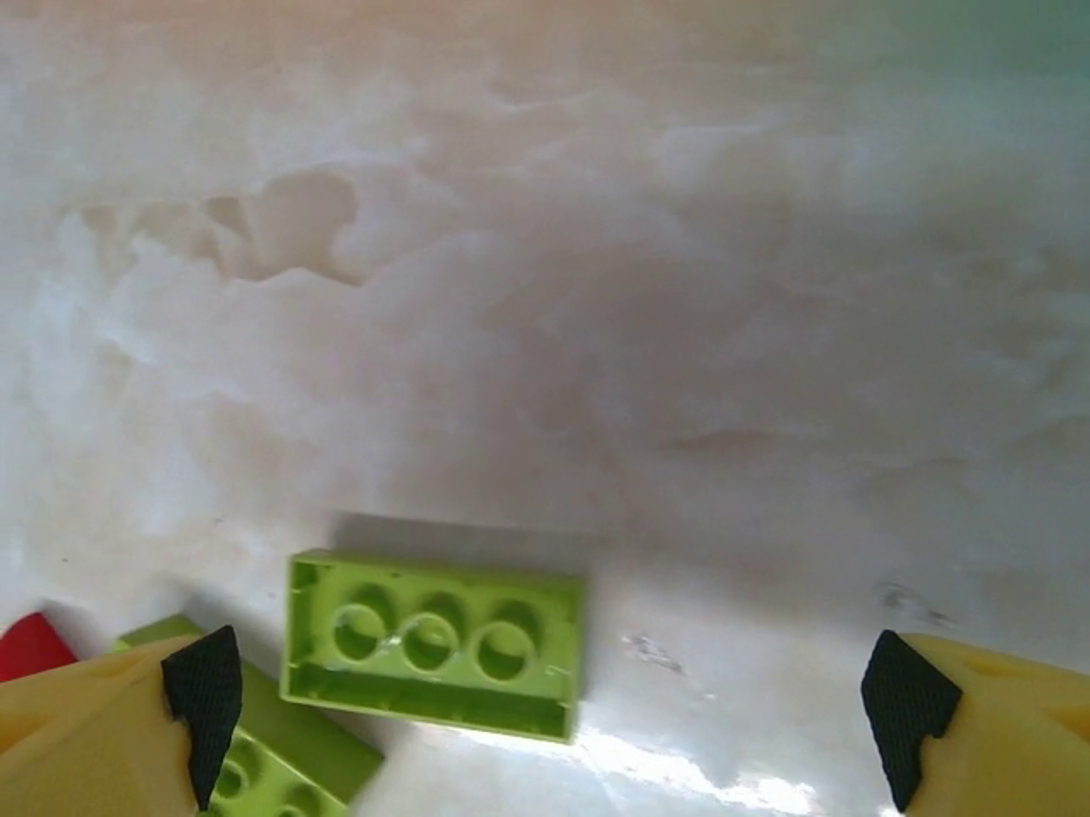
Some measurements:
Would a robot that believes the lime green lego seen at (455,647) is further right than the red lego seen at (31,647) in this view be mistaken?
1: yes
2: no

2

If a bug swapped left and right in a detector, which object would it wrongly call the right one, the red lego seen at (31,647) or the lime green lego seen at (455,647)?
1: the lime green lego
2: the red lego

2

